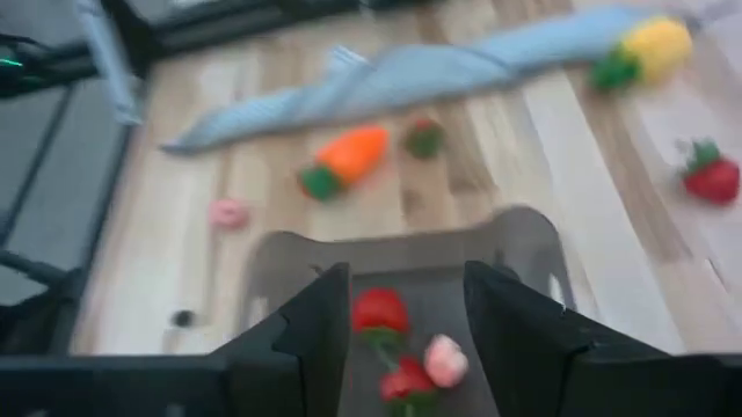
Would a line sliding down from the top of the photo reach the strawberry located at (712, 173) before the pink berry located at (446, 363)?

yes

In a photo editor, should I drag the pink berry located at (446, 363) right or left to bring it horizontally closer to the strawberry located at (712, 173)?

right

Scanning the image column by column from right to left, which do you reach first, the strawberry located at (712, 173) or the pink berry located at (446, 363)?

the strawberry

